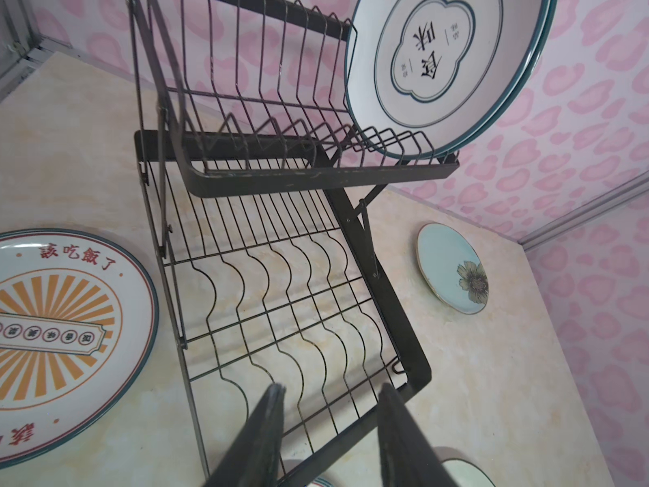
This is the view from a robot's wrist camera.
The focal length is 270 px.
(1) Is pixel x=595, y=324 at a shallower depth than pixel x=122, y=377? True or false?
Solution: false
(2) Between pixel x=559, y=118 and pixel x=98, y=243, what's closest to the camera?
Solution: pixel x=98, y=243
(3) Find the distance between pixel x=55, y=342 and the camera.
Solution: 0.272 m
